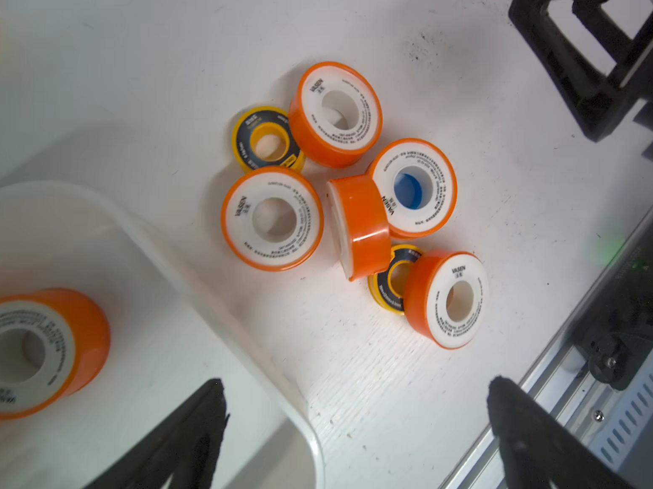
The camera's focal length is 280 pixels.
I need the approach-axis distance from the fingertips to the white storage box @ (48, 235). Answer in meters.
That'd be 0.118 m.
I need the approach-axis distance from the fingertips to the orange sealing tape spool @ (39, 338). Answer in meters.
That'd be 0.070 m.
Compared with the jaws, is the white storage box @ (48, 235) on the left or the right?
Left.
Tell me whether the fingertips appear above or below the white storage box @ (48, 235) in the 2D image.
The fingertips appear below the white storage box @ (48, 235) in the 2D image.
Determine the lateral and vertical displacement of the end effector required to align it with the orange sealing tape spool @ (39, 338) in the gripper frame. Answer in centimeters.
It's 20.8 cm to the left and 5.0 cm down.
